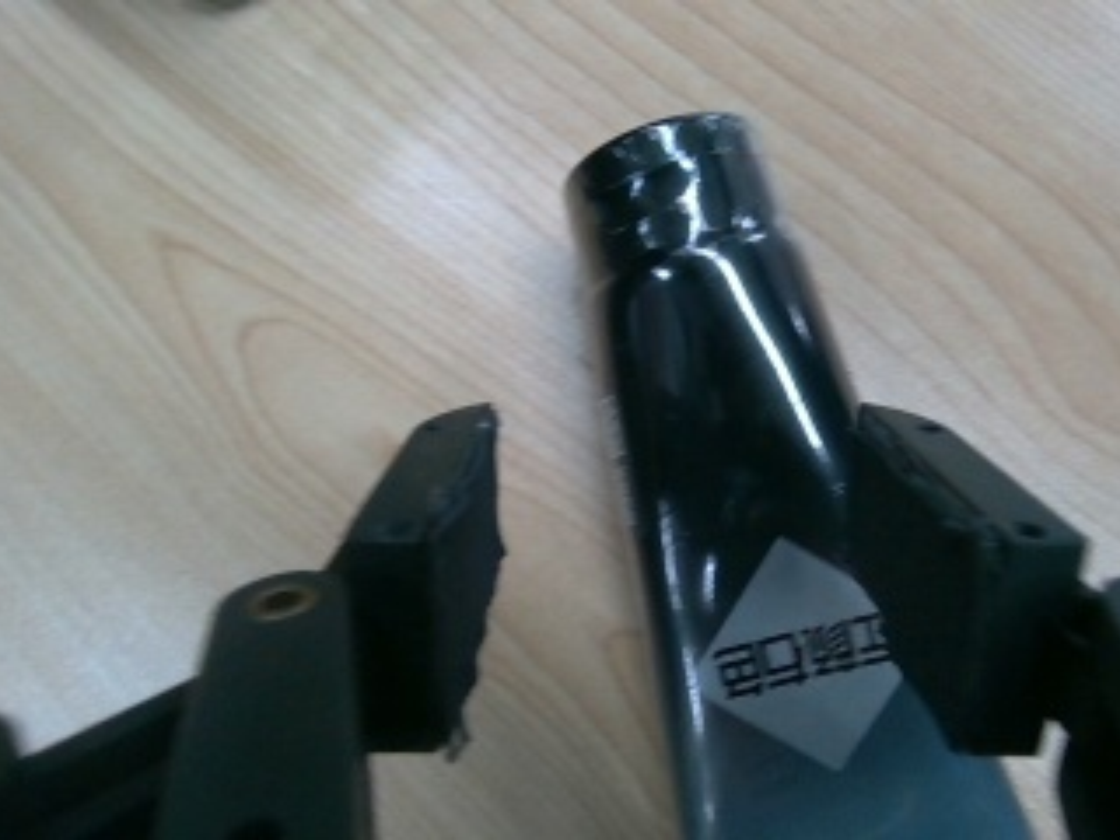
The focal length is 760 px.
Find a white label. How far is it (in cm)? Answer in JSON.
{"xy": [796, 670], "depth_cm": 10.0}
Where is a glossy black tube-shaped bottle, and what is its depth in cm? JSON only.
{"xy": [729, 404], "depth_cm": 10.7}
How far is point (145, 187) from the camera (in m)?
0.17
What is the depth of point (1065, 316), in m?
0.16
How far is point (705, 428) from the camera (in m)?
0.11
